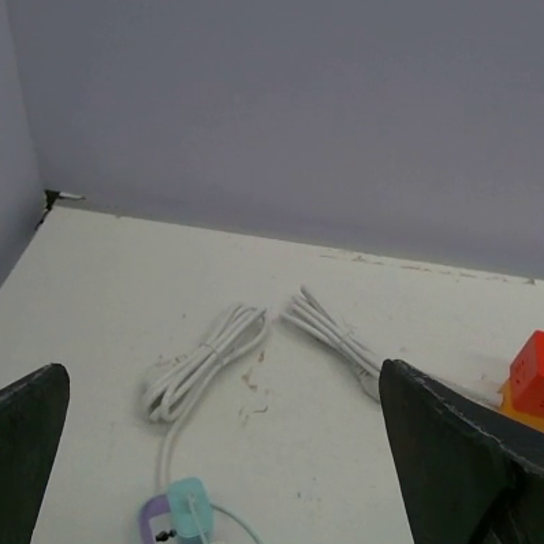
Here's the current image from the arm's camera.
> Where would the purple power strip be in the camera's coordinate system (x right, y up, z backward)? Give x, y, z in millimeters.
(-75, -183, -403)
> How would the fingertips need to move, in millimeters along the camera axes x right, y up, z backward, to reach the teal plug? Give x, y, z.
(-43, -138, -232)
